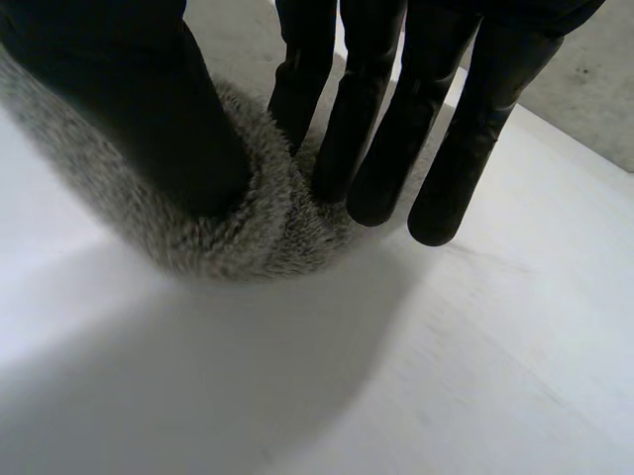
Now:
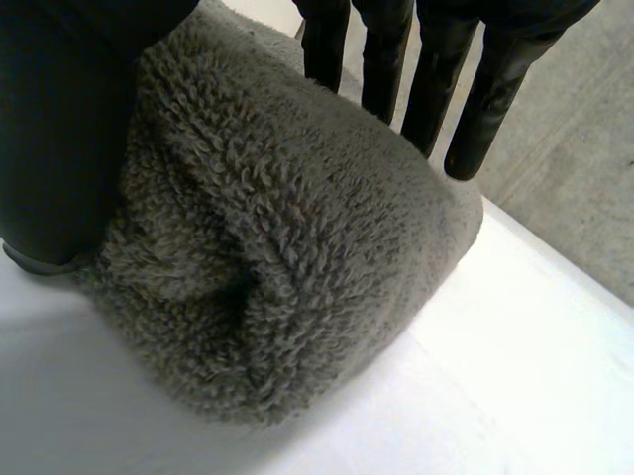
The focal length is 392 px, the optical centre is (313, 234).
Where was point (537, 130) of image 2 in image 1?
out of view
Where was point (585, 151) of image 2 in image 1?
out of view
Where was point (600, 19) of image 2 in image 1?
out of view
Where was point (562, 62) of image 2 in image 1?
out of view
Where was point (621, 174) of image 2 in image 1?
out of view
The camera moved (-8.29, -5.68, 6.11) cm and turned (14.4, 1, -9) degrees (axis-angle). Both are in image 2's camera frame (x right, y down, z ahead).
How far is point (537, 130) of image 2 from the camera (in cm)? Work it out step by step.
Match in image 1: out of view, so can't triangulate
Depth by eye ≈ 59.9 cm
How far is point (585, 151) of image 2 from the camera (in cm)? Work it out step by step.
Match in image 1: out of view, so can't triangulate
Depth by eye ≈ 56.3 cm
